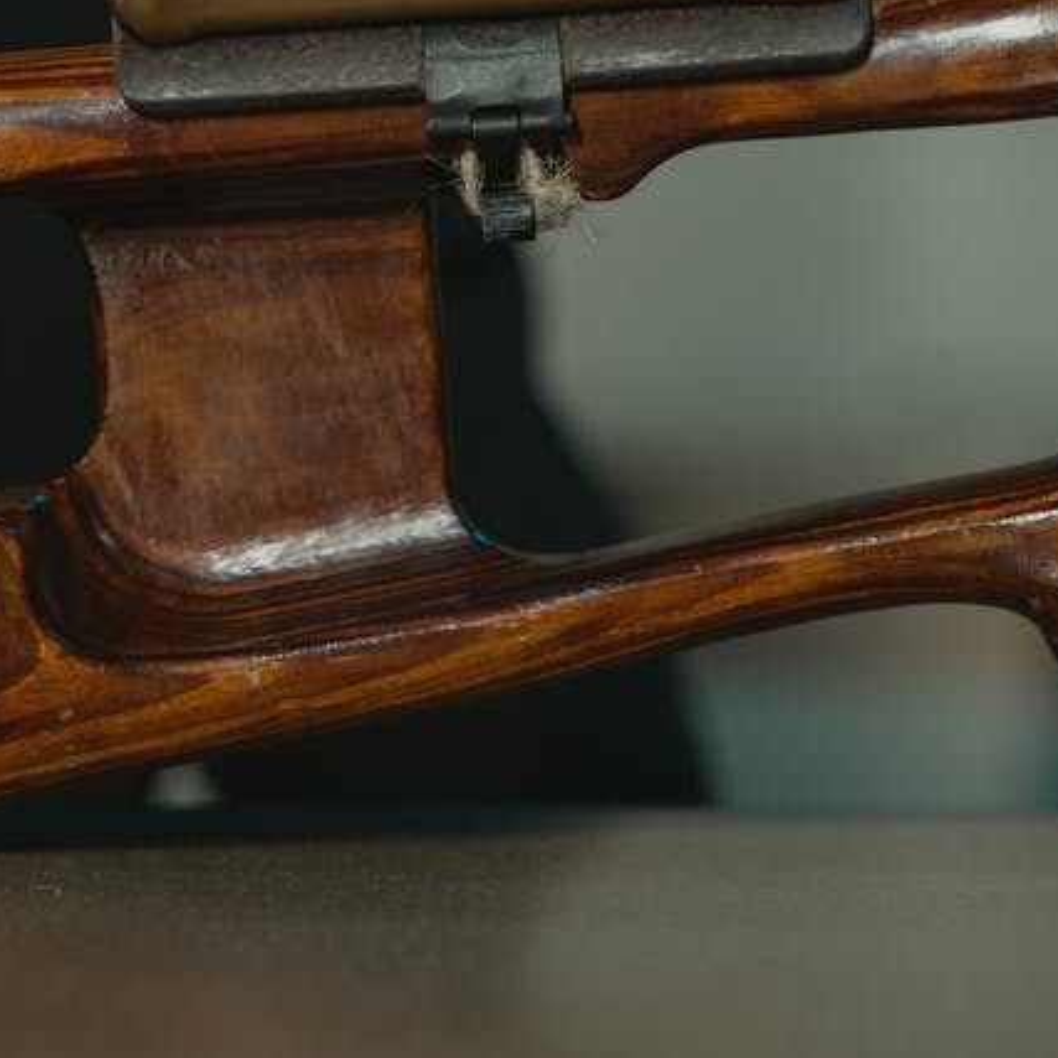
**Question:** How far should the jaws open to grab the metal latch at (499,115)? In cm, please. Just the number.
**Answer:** 2.2

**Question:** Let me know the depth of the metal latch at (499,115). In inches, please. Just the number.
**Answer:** 25.6

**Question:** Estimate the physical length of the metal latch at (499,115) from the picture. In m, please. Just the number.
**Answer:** 0.033

